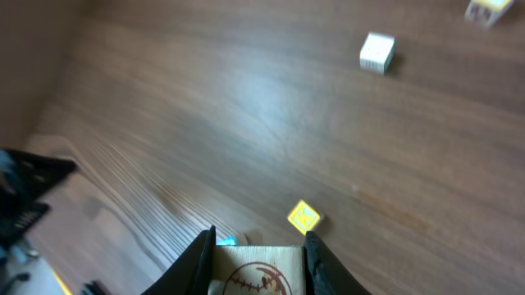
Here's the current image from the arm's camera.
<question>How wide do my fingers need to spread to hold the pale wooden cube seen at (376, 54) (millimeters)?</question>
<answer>about 36 millimetres</answer>
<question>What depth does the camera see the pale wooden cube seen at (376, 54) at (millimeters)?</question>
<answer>about 313 millimetres</answer>
